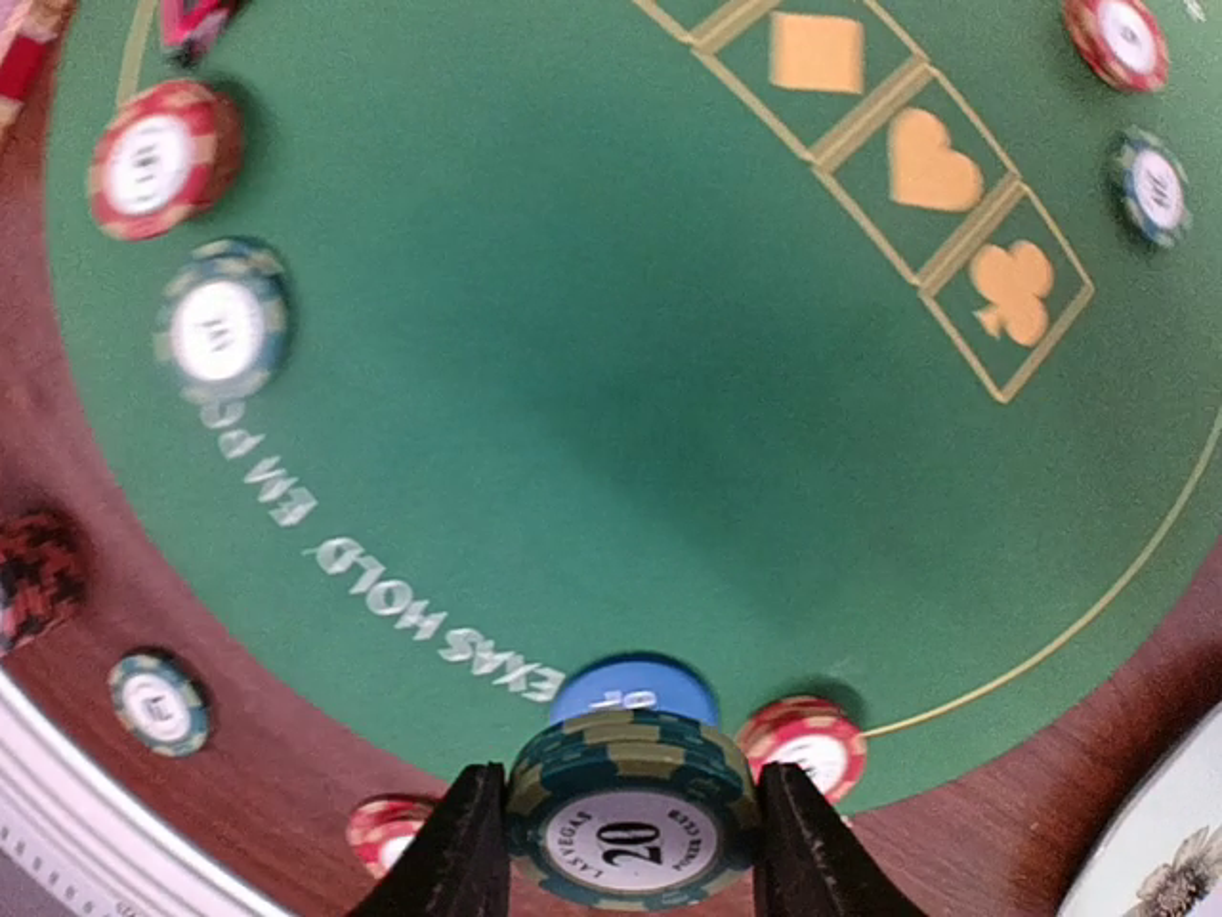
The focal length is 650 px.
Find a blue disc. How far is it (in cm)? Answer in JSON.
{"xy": [621, 682], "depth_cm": 17.5}
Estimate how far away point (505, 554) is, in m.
0.17
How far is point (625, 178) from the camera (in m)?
0.15
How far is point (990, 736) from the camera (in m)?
0.20
